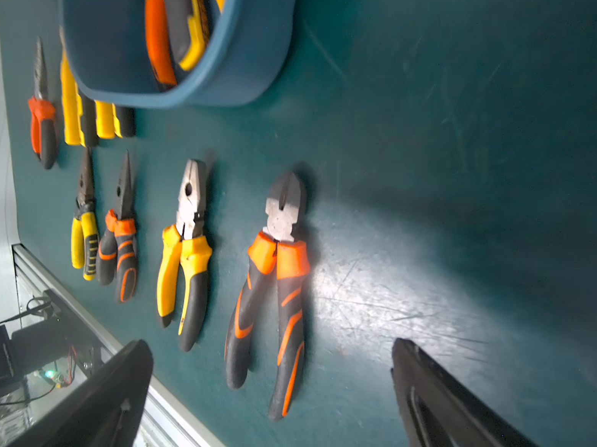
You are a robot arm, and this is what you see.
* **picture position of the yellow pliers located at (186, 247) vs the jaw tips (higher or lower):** higher
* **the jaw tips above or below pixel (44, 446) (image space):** above
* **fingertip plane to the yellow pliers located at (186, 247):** 111 mm
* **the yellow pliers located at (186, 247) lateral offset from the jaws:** 65 mm to the left
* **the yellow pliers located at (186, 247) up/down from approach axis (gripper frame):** 29 mm down
